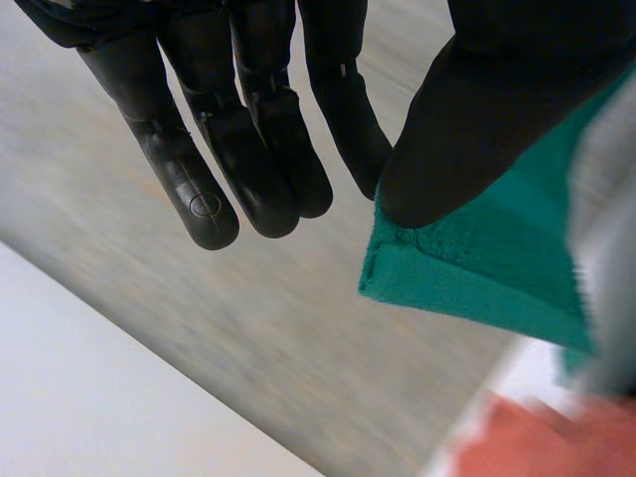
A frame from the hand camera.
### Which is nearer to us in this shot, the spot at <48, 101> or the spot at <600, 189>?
the spot at <600, 189>

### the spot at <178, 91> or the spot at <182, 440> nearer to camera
the spot at <182, 440>

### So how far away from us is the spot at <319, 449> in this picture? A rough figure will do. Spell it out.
five hundred ninety-nine millimetres

